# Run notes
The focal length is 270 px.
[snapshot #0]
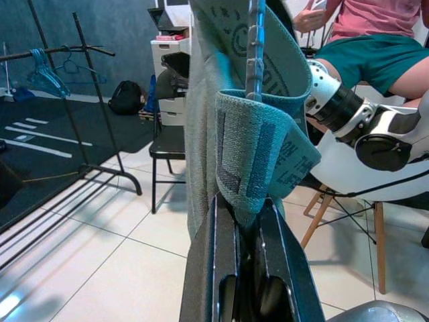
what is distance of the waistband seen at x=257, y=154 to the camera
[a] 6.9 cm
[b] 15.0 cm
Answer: a
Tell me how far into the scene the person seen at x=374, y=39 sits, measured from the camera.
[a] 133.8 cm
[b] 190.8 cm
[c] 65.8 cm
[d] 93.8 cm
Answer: d
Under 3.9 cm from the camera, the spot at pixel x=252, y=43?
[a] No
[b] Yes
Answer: a
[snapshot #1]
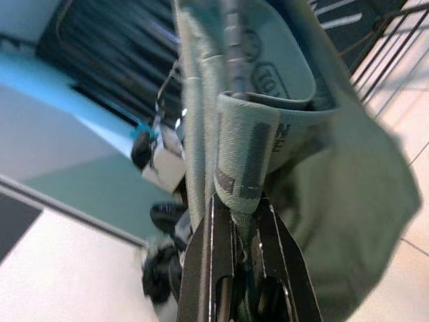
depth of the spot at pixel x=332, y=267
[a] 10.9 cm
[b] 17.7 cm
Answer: a
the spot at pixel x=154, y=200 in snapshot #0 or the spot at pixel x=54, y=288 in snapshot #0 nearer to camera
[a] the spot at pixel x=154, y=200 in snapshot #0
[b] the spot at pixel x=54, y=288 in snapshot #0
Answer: b
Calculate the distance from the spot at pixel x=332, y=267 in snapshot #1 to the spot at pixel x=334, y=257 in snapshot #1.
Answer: 0.4 cm
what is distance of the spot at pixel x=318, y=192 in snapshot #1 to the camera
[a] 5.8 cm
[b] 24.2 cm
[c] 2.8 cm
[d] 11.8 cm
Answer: d
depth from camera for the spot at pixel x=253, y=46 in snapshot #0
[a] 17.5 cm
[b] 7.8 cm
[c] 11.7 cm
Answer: b
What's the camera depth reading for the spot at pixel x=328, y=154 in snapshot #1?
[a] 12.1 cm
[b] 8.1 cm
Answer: a
